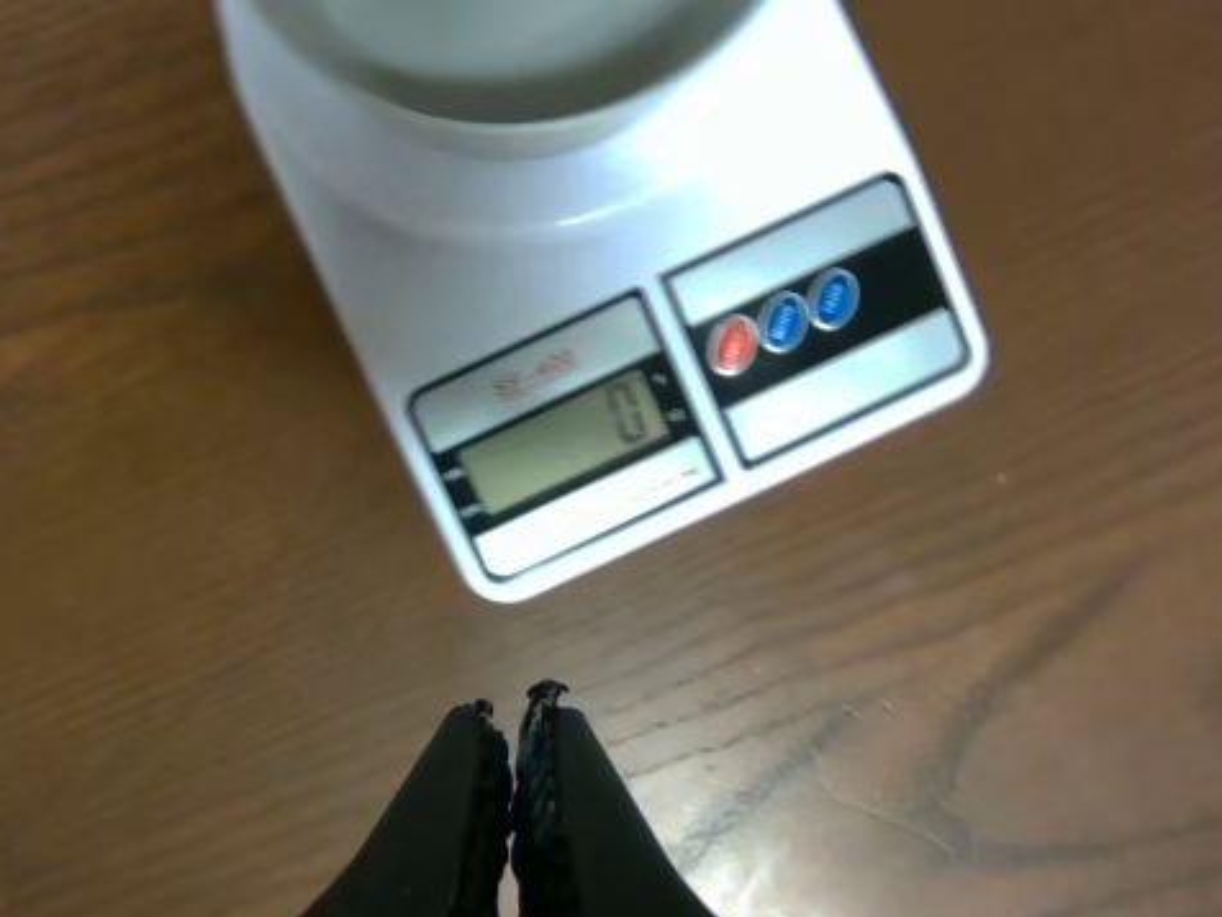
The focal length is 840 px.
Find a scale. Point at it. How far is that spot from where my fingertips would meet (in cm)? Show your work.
Where the fingertips would meet: pixel (511, 758), depth ≈ 9.5 cm
Scale: pixel (630, 247), depth ≈ 21.4 cm
Ahead = object depth − fingertip depth = 21.4 − 9.5 = 11.9 cm
Right of the fingertips ≈ 2.9 cm
Down from the fingertips ≈ -8.9 cm
Total distance = √(ahead² + right² + down²) = √(11.9² + 2.9² + (-8.9)²) = 15.1 cm
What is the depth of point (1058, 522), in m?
0.23
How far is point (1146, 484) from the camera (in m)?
0.23
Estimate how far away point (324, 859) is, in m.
0.23
